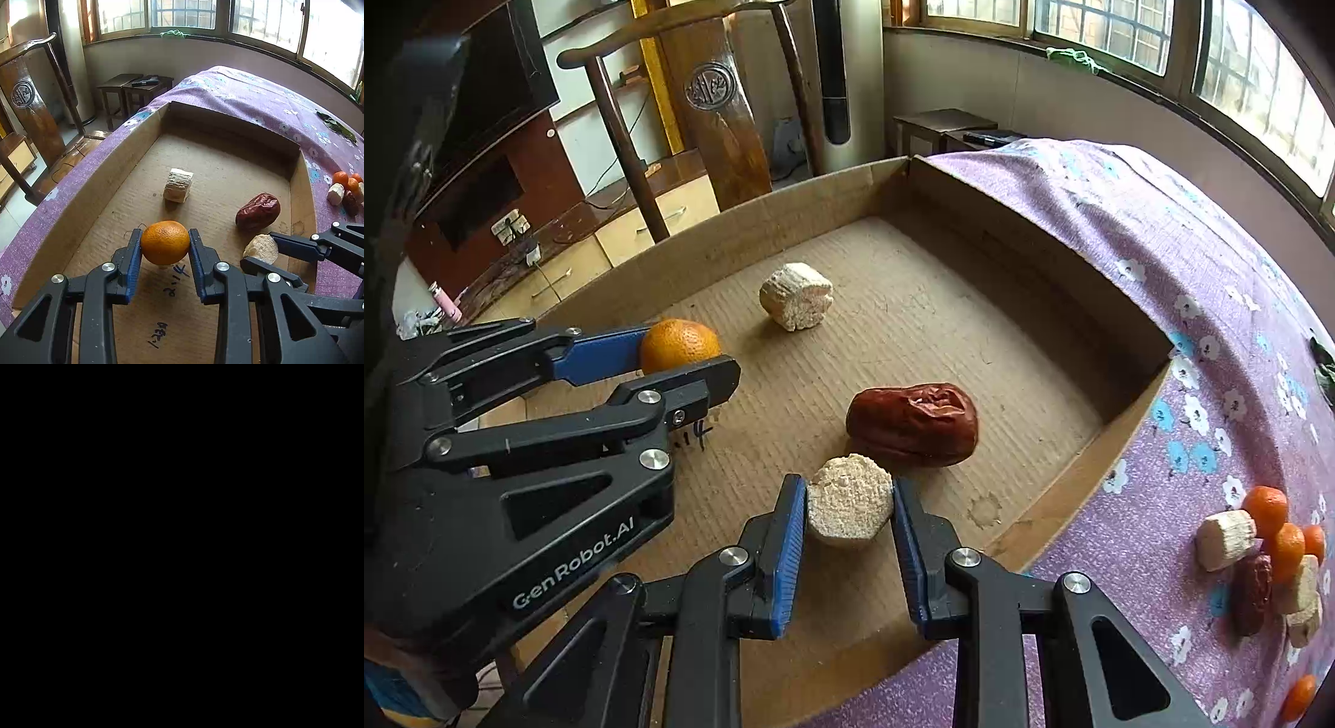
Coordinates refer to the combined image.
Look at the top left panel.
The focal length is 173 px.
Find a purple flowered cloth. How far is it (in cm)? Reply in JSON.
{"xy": [264, 95], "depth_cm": 38.6}
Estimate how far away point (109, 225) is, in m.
0.151
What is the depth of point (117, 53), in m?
1.189
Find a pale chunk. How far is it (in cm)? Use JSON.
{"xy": [178, 185], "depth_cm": 14.6}
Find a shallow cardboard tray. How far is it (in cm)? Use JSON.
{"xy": [222, 134], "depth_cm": 23.4}
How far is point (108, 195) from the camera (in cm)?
16.3
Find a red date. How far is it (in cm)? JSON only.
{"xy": [258, 208], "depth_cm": 13.6}
